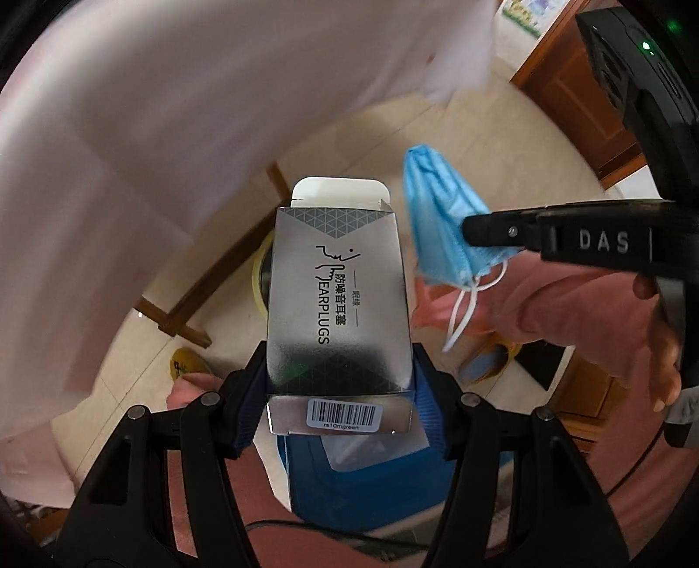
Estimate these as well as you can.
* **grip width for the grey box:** 60 mm
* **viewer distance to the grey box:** 110 mm
